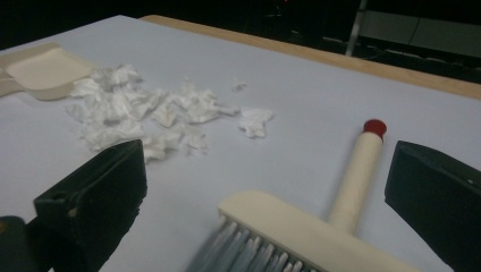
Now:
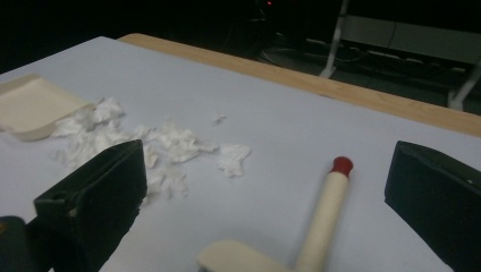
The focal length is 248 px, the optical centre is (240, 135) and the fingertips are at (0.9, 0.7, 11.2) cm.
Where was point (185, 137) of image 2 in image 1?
[205, 97]
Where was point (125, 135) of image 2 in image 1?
[143, 94]
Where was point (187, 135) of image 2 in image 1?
[208, 95]
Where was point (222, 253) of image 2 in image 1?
[246, 202]
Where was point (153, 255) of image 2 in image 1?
[171, 206]
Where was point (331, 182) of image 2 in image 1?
[364, 142]
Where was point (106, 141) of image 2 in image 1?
[124, 99]
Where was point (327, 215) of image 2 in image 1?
[360, 173]
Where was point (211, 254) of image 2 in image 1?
[234, 201]
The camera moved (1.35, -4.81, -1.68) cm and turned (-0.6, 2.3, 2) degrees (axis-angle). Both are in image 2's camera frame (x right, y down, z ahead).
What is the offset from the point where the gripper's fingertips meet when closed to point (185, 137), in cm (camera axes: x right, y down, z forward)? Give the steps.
Match in image 1: (205, 97)
Lens distortion: small
Corrected for the turn = (205, 97) rotated by (0.6, -2.3, -2) degrees = (193, 96)
Shift in y = 96 − 137 = -41 px
Pixels from centre = 96 − 135 = -39 px
Depth = (focal length × move down − pixels from centre × move ahead) ÷ shift = (248 × (-4.81) − (-39) × (-1.68)) ÷ (-41) = (-1192.88 − 65.52) ÷ (-41) = -1258.4 ÷ (-41) = 30.7 cm
Right of the camera = (x − centre x) × depth ÷ focal length = (185 − 240) × 30.7 ÷ 248 = -6.8 cm
Down from the camera = (y − centre y) × depth ÷ focal length = (137 − 135) × 30.7 ÷ 248 = 0.2 cm
From the fingertips = (right, down, depth) − fingertips = (-6.8, 0.2, 30.7) − (0.9, 0.7, 11.2) = (-7.7, -0.5, 19.5) cm
Between the fingers? no
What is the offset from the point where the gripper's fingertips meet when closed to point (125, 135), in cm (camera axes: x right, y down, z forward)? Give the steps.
Match in image 1: (143, 94)
Lens distortion: small
Corrected for the turn = (143, 94) rotated by (0.6, -2.3, -2) degrees = (130, 94)
Shift in y = 94 − 135 = -41 px
Pixels from centre = 94 − 135 = -41 px
Depth = (focal length × move down − pixels from centre × move ahead) ÷ shift = (248 × (-4.81) − (-41) × (-1.68)) ÷ (-41) = (-1192.88 − 68.88) ÷ (-41) = -1261.76 ÷ (-41) = 30.8 cm
Right of the camera = (x − centre x) × depth ÷ focal length = (125 − 240) × 30.8 ÷ 248 = -14.3 cm
Down from the camera = (y − centre y) × depth ÷ focal length = (135 − 135) × 30.8 ÷ 248 = 0.0 cm
From the fingertips = (right, down, depth) − fingertips = (-14.3, 0.0, 30.8) − (0.9, 0.7, 11.2) = (-15.2, -0.7, 19.6) cm
Between the fingers? no
